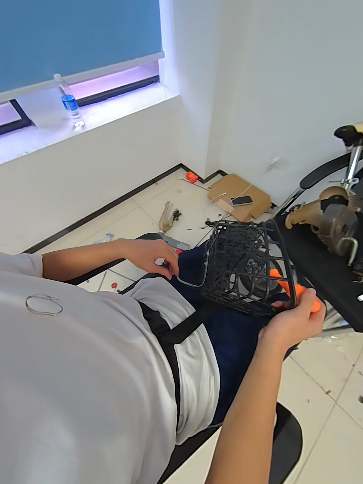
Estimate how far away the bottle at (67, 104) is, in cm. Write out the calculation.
Opposite edges: (56, 73), (80, 127)
Physical span ≈ 31.0 cm
Span in the image = √((80 - 56)² + (127 - 73)²) = 59 px
Focal length ≈ 170 px
Distance from the camera = focal length × physical span / span in the image = 170 × 31.0 / 59 = 89.3 cm
